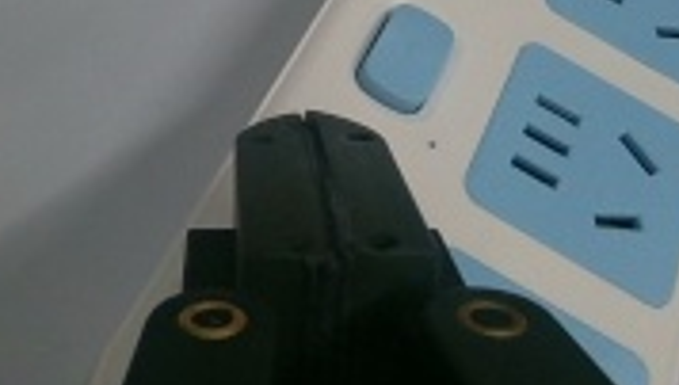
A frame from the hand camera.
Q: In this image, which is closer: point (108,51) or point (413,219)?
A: point (413,219)
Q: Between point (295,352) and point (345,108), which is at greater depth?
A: point (345,108)
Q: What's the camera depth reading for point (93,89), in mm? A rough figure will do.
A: 145 millimeters
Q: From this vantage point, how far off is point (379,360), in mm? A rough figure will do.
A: 81 millimeters
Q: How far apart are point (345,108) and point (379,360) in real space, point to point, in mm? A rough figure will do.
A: 52 millimeters
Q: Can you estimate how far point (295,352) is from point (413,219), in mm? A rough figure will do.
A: 18 millimeters
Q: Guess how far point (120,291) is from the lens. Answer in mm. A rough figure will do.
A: 132 millimeters
